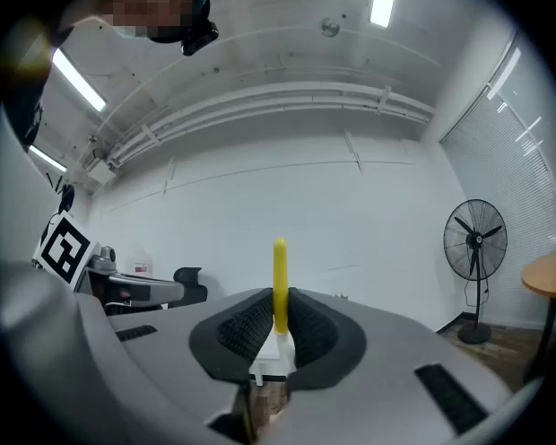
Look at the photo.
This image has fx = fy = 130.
**Question:** What distance is pixel (368, 168) from the camera at? [meters]
**Answer:** 1.34

**Question:** Would you say pixel (384, 232) lies more than 0.6 meters from where the camera is? (yes/no)
**Answer:** Yes

**Question:** If you stretched a string from pixel (180, 247) straight to pixel (384, 232), how long would it be? [meters]
**Answer:** 2.17

**Question:** Which one is less deep in the scene, pixel (180, 247) or pixel (266, 117)?
**Answer:** pixel (180, 247)

**Question:** Estimate how far from the lens pixel (299, 224) is. [meters]
**Answer:** 1.26

**Question:** Find the depth of pixel (263, 229). [meters]
**Answer:** 1.29

**Question:** From the camera, how far is pixel (219, 230)? [meters]
**Answer:** 1.35

